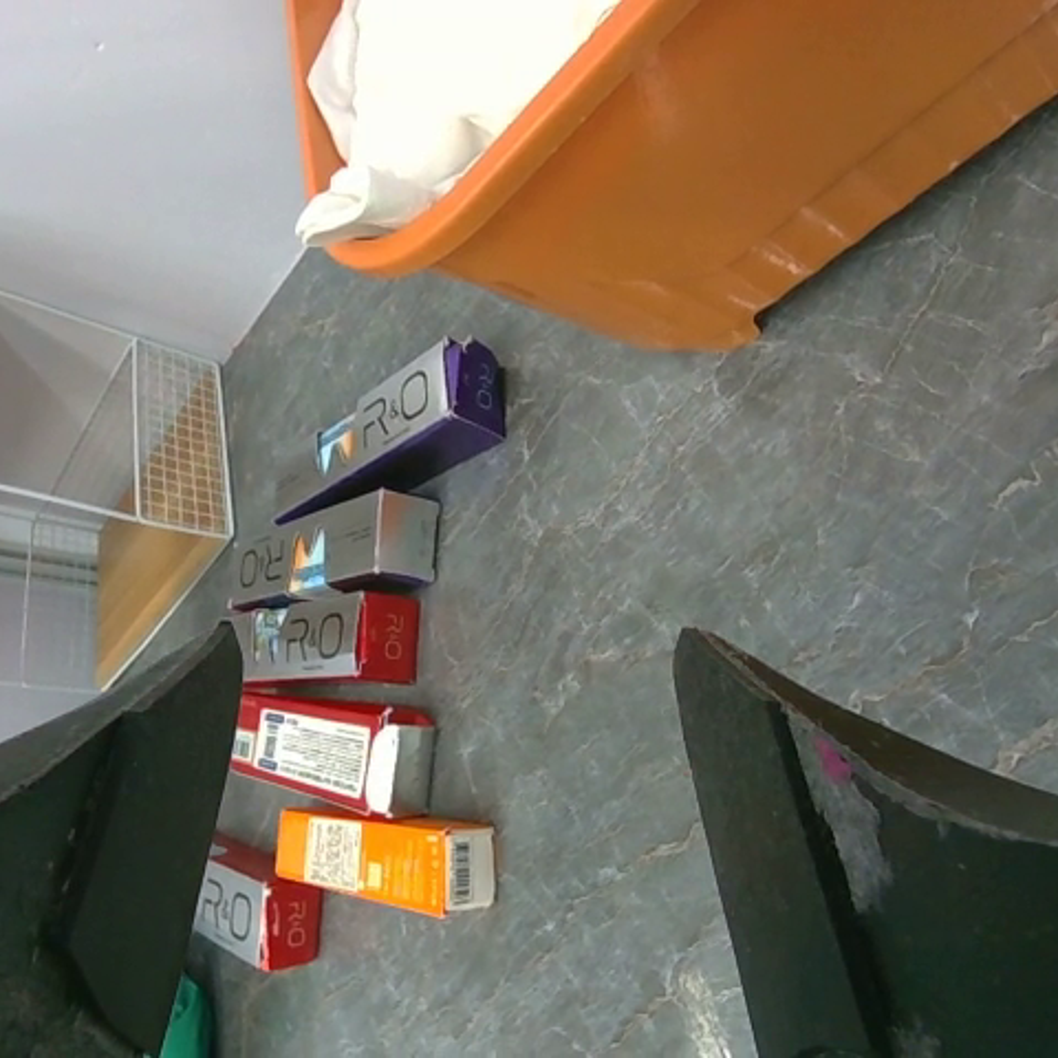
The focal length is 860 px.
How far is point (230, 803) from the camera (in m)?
0.634
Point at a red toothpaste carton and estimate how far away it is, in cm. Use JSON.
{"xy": [355, 754], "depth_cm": 45.4}
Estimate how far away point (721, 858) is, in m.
0.125
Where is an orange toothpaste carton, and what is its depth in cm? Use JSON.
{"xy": [415, 865], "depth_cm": 40.8}
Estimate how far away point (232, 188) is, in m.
0.661
